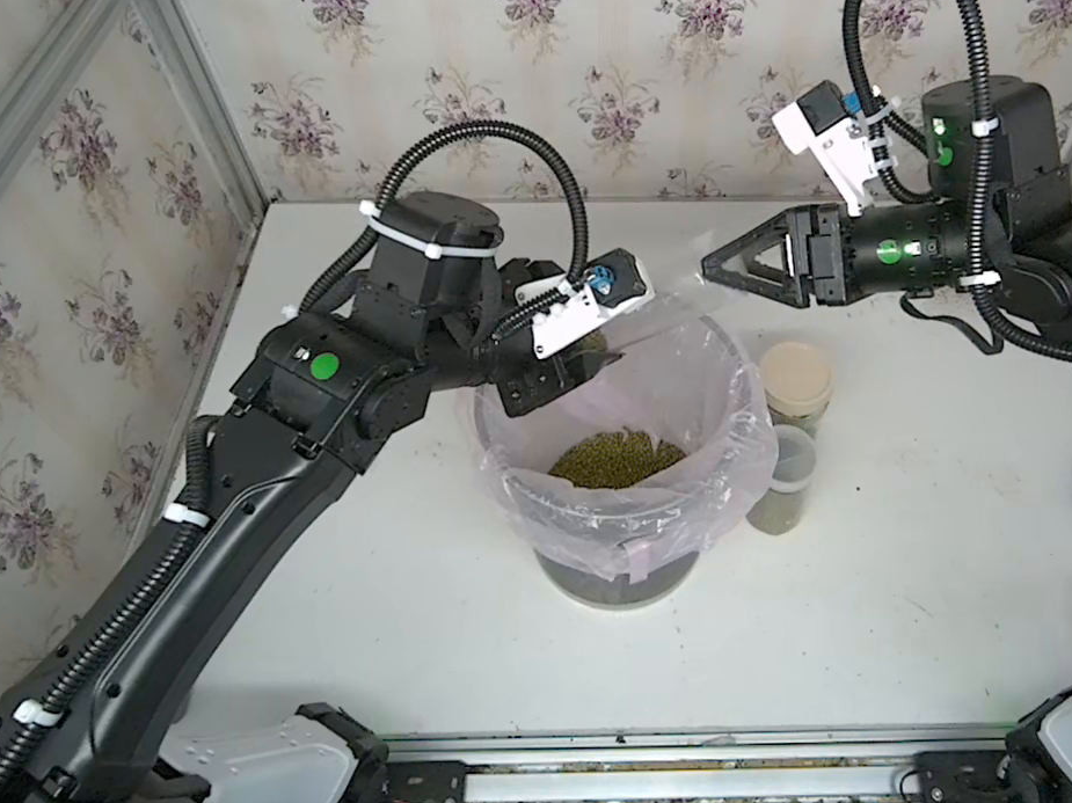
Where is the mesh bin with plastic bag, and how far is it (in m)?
(619, 487), 0.661 m
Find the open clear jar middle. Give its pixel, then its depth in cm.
(780, 511), 92.1 cm
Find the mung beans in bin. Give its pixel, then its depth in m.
(611, 460), 0.933 m
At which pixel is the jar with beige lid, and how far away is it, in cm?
(799, 389), 85.6 cm
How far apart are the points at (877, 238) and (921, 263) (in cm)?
3.2
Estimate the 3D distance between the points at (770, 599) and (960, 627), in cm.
18.9
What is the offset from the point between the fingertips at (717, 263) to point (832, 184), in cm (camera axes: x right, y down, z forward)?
6.9, -5.0, -6.2
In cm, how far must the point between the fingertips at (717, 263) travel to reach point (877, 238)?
12.2
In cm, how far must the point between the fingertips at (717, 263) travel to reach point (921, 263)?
14.4
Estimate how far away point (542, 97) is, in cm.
115.0
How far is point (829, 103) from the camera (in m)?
0.560
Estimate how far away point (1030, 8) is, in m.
1.062
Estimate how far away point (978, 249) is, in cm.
47.8
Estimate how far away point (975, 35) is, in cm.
44.7
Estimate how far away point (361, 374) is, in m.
0.448
